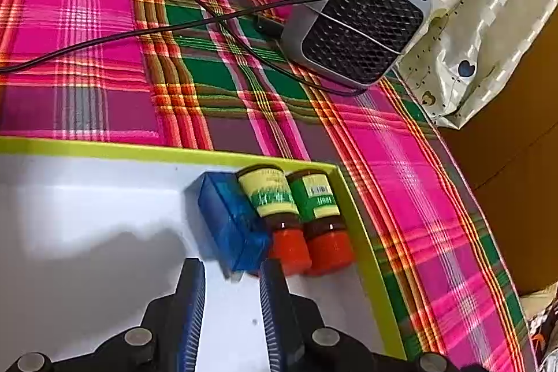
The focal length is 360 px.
> If this photo were flipped vertically, which side would the tray seen at <85, 233> be on, right or left?
Left
> Does the tray seen at <85, 233> come before or after the image centre in a right-to-left scan?
After
> If a slot were just wide enough for the small blue box seen at <239, 233> to pass through, could the grey heater pass through it too?
No
> For a close-range photo scan at the same distance, which of the grey heater or the small blue box seen at <239, 233> would take fewer shots to cover completely?
The small blue box
